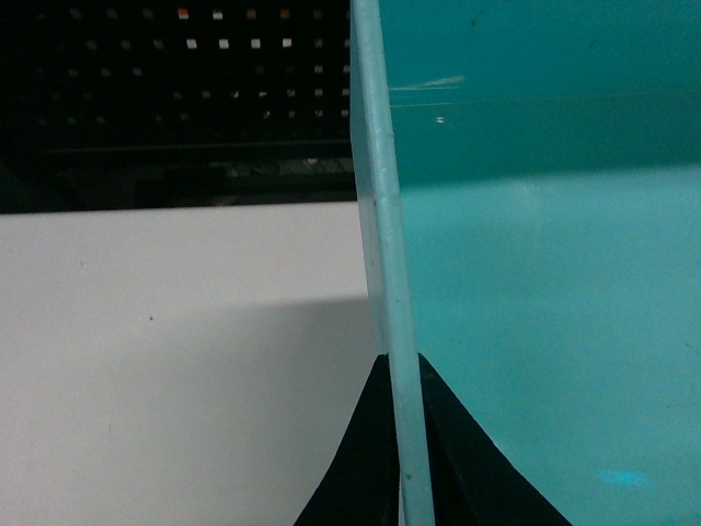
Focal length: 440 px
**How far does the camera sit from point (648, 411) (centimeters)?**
About 17.4 centimeters.

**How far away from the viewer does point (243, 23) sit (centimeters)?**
Maybe 48.5 centimeters.

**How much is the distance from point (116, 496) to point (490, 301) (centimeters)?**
They're about 24.3 centimeters apart.

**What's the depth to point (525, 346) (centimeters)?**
Approximately 16.9 centimeters.

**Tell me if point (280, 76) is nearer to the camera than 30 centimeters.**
Nope.

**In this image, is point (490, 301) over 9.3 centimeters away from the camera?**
Yep.

